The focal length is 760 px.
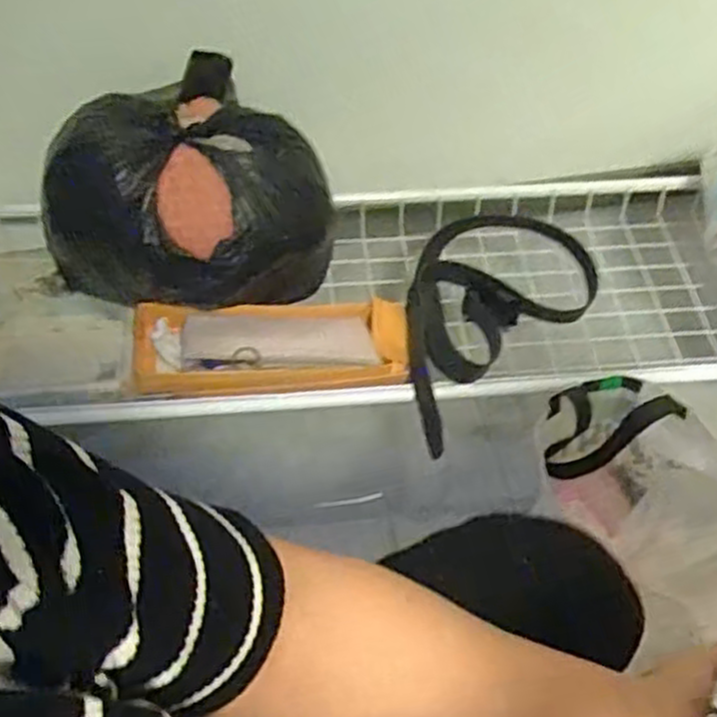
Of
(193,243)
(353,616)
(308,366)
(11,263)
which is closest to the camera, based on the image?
(353,616)

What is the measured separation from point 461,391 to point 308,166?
287 millimetres

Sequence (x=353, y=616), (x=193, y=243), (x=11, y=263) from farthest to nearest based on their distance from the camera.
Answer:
(x=11, y=263) → (x=193, y=243) → (x=353, y=616)

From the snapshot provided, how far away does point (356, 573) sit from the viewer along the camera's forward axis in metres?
0.40

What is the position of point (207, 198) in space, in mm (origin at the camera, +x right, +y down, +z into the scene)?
(-144, -152, 726)

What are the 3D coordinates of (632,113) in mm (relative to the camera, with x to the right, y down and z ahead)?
(455, -407, 1266)

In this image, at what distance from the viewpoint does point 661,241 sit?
1.04 meters

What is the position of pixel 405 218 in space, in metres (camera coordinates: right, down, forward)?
(0.070, -0.210, 1.146)

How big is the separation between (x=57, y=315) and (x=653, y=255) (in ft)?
2.46

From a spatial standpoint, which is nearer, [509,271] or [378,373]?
[378,373]

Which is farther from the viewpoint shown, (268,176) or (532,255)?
(532,255)

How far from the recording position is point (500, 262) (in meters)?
0.98

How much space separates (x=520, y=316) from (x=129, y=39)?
0.53m

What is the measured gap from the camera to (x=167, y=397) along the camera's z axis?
80.9 centimetres

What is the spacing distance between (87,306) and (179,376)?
0.15 m

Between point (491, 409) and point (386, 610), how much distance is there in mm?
610

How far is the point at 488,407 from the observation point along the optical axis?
0.98 metres

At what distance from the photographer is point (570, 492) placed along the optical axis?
84.5cm

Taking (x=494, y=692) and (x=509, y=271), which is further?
(x=509, y=271)

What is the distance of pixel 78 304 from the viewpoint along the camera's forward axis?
86.0 centimetres

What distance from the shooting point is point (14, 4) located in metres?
0.77

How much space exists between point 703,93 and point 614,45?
19.7cm

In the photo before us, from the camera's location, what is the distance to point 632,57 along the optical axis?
1161mm
